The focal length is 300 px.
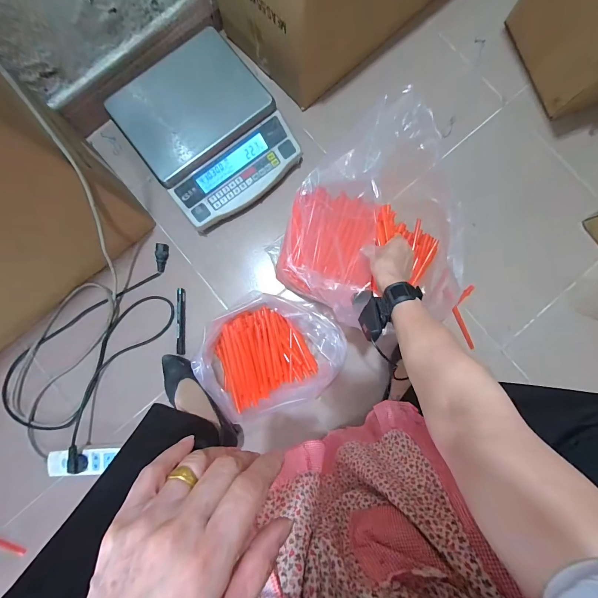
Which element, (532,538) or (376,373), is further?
(376,373)

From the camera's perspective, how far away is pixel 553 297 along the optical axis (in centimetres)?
64.4

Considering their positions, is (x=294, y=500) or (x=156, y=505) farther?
(x=294, y=500)

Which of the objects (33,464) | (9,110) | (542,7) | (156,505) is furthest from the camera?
(33,464)

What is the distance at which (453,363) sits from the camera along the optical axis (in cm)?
29.4

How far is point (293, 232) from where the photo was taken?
540 millimetres

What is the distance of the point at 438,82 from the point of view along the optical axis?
0.69 metres

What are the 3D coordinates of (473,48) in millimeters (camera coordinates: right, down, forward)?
(413, -592, 699)

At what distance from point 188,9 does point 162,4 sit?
6.0 cm

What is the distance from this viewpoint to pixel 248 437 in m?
0.64

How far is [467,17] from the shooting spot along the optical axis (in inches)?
27.46

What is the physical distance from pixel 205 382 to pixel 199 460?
1.328ft

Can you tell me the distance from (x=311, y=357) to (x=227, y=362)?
17.6cm

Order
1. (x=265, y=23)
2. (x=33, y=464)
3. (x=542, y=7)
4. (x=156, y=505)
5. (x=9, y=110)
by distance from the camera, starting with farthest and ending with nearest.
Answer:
(x=33, y=464) > (x=542, y=7) > (x=265, y=23) > (x=9, y=110) > (x=156, y=505)

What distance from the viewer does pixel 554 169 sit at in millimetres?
617

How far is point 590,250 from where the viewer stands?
64.4cm

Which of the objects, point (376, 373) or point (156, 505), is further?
point (376, 373)

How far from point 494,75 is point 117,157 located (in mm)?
901

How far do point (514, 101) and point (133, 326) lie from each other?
3.308ft

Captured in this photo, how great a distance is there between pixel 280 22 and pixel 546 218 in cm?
64.7

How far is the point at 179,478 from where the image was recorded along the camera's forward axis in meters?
0.18

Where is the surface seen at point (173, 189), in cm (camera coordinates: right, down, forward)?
(-25.3, -22.2, 59.5)

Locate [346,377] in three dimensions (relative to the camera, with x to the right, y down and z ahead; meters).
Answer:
(0.103, 0.168, 0.633)
